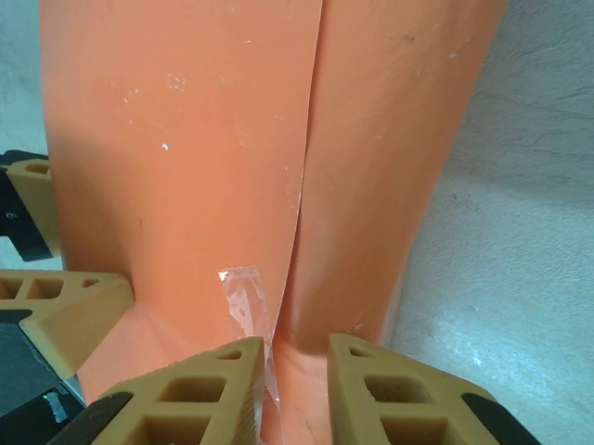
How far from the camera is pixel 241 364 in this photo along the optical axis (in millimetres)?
75

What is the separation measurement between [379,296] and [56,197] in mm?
156

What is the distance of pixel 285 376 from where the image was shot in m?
0.106

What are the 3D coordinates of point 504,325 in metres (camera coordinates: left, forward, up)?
(-0.077, 0.134, -0.039)

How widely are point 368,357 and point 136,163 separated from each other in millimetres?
99

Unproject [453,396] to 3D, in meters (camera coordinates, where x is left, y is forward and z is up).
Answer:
(-0.028, 0.063, -0.031)

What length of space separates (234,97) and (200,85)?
1.3 centimetres

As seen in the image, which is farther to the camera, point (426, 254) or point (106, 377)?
point (106, 377)

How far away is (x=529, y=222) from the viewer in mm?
122

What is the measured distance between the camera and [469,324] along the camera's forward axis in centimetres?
14.2

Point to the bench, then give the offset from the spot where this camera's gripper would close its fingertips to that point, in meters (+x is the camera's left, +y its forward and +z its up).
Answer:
(520, 232), offset (-0.077, 0.031, 0.030)

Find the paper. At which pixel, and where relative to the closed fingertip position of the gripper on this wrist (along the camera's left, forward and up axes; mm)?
(186, 139), offset (33, 15, 58)

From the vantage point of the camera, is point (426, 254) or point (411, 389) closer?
point (411, 389)

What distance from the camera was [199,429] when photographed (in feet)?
0.197

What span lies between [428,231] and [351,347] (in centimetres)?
7.5

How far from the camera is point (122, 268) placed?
0.152 m

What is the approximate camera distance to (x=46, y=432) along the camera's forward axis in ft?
1.356

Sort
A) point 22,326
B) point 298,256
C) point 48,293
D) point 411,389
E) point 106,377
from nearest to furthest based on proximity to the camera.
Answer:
point 411,389 < point 298,256 < point 22,326 < point 48,293 < point 106,377

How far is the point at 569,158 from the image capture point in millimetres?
112
